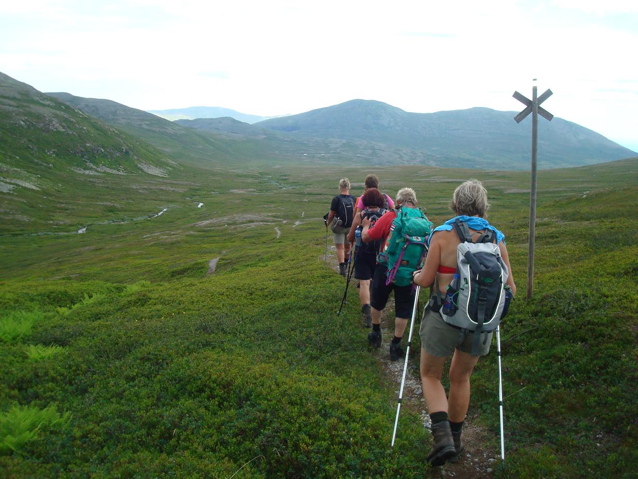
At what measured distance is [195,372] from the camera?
876cm

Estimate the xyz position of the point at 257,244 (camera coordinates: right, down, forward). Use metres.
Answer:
(-7.54, 0.60, 49.47)

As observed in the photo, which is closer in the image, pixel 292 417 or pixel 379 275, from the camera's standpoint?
pixel 292 417

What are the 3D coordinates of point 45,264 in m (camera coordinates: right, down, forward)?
(-39.80, 3.66, 58.94)

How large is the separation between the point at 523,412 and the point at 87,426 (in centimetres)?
799

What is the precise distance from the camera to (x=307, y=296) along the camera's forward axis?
14.8m

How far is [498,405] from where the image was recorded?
7945 millimetres

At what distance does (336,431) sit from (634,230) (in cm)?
2037

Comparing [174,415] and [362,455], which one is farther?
[174,415]

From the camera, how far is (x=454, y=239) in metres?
5.85

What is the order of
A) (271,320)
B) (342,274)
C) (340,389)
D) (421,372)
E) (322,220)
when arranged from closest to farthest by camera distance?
(421,372)
(340,389)
(271,320)
(342,274)
(322,220)

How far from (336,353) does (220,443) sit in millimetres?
4172

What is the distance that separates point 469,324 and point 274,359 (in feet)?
17.9

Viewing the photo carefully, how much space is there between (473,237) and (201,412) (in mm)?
5658

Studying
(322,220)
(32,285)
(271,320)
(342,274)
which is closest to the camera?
(271,320)

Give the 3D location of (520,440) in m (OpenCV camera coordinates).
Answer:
(3.44, 3.41, 6.89)

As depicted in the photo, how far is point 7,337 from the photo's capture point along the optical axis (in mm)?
12805

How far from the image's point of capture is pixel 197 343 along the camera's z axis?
1081 centimetres

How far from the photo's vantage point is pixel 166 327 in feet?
41.0

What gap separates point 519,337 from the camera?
9.67 m

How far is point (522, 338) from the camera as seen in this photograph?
959 centimetres

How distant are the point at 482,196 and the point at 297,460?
4919 millimetres

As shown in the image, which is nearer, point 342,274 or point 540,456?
point 540,456
